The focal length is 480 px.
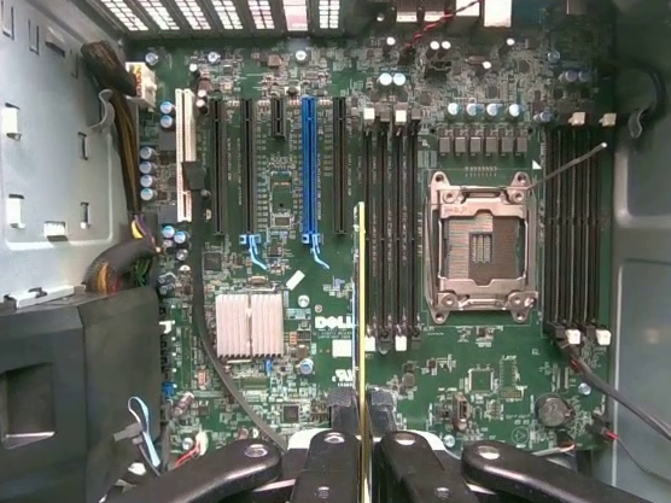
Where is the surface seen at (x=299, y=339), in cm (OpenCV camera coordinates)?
(-2.5, 6.1, 32.8)

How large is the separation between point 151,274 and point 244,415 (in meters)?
0.117

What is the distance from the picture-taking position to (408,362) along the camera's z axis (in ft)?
1.086

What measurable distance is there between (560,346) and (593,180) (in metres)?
0.115

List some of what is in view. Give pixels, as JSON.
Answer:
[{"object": "ram", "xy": [362, 308]}]

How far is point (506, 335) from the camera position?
0.332 metres

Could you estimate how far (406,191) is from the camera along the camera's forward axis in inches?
12.77

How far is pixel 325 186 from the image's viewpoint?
32.4 cm

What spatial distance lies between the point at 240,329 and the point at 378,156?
0.149 meters

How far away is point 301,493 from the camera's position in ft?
0.276

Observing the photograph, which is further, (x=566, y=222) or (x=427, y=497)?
(x=566, y=222)

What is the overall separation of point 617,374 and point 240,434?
0.867ft

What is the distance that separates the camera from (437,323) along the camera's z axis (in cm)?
33.0

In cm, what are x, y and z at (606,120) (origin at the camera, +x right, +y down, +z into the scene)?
(17.5, -8.5, 30.7)

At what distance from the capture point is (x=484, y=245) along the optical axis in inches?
12.81

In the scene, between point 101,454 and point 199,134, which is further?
point 199,134

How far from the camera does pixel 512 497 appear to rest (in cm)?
9.5
